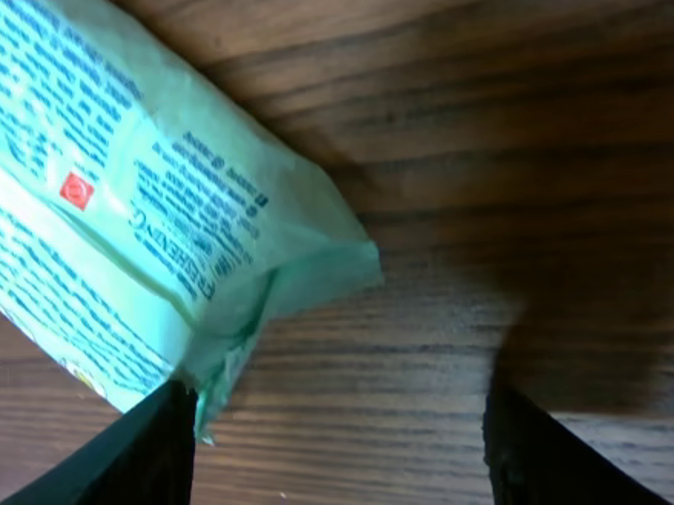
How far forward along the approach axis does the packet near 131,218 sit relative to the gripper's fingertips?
About 11 mm
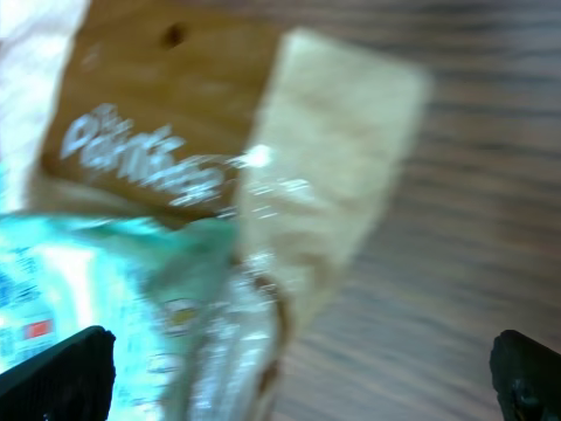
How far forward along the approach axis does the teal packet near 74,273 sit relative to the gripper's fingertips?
About 17 mm
